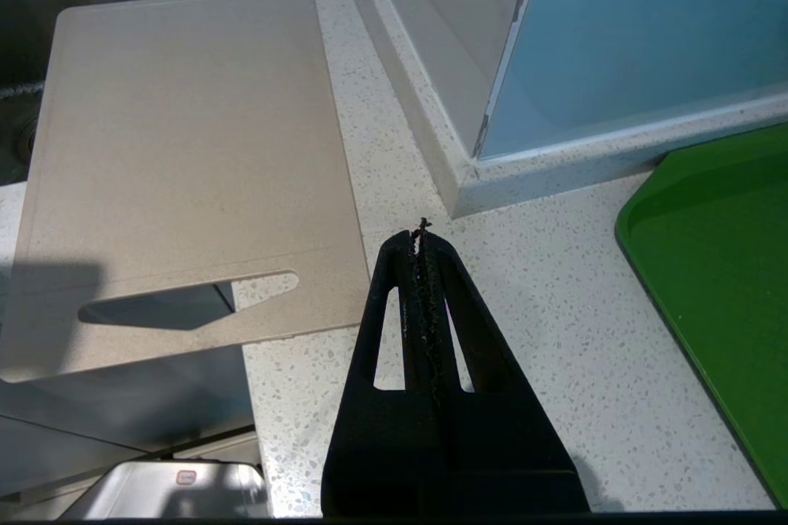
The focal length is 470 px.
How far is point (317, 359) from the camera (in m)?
0.314
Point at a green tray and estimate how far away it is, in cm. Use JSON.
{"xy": [728, 219], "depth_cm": 36.9}
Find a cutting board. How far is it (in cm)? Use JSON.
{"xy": [190, 194], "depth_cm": 36.2}
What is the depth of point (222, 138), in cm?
38.5
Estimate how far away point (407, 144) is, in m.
0.396
